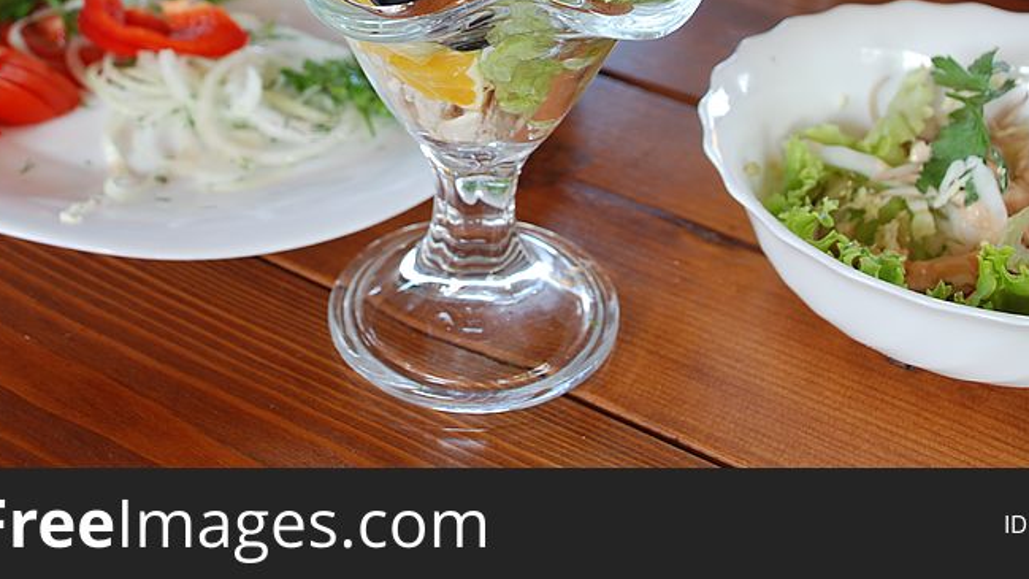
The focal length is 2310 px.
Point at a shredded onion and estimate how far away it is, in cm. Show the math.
Position in the image: (213, 115)
Opposite edges: (105, 124), (352, 111)
Size in the image = sqrt((352 - 105)^2 + (124 - 111)^2) = 247 px
Physical size: about 7.6 cm
Depth = focal length * physical size / size in the image = 2310 * 7.6 / 247 = 71.1 cm
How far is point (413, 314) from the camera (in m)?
0.638
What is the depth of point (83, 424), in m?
0.605
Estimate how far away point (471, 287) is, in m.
0.646
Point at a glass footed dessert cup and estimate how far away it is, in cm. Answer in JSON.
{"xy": [463, 121], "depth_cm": 59.7}
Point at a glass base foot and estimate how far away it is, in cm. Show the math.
Position in the image: (473, 322)
Opposite edges: (330, 322), (615, 325)
Size in the image = sqrt((615 - 330)^2 + (325 - 322)^2) = 285 px
Physical size: about 7.9 cm
Depth = focal length * physical size / size in the image = 2310 * 7.9 / 285 = 64.0 cm
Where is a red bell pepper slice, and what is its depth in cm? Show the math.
Position in the image: (153, 26)
Opposite edges: (81, 10), (246, 42)
Size in the image = sqrt((246 - 81)^2 + (42 - 10)^2) = 168 px
Physical size: about 5.4 cm
Depth = focal length * physical size / size in the image = 2310 * 5.4 / 168 = 74.2 cm
